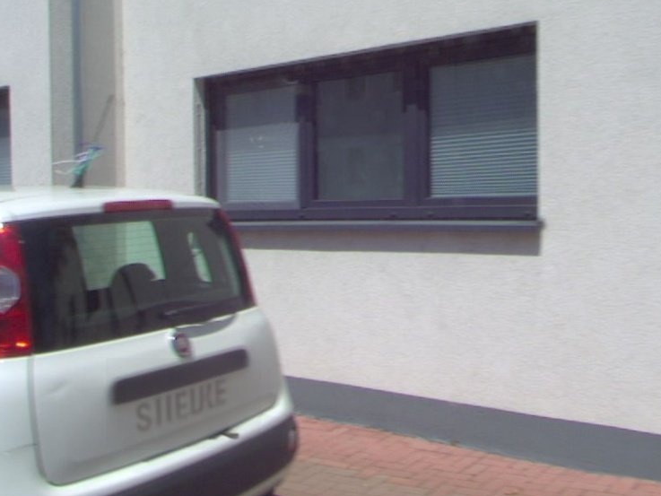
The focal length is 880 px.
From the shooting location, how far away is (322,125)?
617 centimetres

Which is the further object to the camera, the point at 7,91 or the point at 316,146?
the point at 7,91

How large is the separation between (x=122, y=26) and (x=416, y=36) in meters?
3.03

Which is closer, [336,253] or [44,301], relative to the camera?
[44,301]

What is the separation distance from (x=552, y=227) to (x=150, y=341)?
2.52m

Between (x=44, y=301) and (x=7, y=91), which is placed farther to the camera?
(x=7, y=91)

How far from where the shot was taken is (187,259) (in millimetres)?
3914

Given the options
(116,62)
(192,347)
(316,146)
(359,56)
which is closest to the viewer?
(192,347)

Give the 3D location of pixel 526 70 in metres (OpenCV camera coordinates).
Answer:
(1.15, -1.00, 5.09)

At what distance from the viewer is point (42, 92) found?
22.6 ft

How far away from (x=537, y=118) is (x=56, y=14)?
3.92m

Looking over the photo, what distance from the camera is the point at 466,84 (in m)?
5.36

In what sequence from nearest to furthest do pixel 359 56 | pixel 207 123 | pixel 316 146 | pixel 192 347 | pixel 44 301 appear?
1. pixel 44 301
2. pixel 192 347
3. pixel 359 56
4. pixel 316 146
5. pixel 207 123

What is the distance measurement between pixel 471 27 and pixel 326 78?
1.33 meters

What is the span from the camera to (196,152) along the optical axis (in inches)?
267

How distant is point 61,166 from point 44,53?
84cm

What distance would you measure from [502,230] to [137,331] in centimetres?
249

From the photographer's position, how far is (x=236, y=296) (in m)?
3.53

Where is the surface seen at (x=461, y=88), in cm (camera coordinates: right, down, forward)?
(81, -95, 536)

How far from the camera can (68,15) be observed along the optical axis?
22.7 ft

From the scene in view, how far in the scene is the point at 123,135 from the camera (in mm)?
7325

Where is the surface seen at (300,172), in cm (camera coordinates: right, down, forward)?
(-21, -51, 621)

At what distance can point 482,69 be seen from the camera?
5.30m
